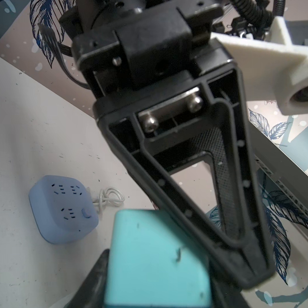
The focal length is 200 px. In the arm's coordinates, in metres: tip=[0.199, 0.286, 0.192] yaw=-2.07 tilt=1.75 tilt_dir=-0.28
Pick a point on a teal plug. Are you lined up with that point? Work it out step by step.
Teal plug: at (152, 247)
Going straight down, the gripper lands at: (156, 258)
Offset right in the picture ≈ -0.013 m
Offset up in the picture ≈ -0.013 m, after correcting for the viewing angle (in raw pixels, the point is above the landing spot)
Picture right, in the arm's axes = (cos(yaw), sin(yaw)) = (cos(-2.07), sin(-2.07)) = (-0.479, -0.878)
Picture up, in the arm's axes = (-sin(yaw), cos(yaw)) = (0.878, -0.479)
Move = offset right × picture right + offset up × picture up = -0.013 × (-0.479, -0.878) + (-0.013) × (0.878, -0.479) = (-0.005, 0.018) m
Target = tip + move = (0.199, 0.286) + (-0.005, 0.018) = (0.194, 0.304) m
Distance to move = √((-0.005)² + 0.018²) = 0.019 m
Lined up (within 0.02 m)? 0.019 < 0.02, so yes
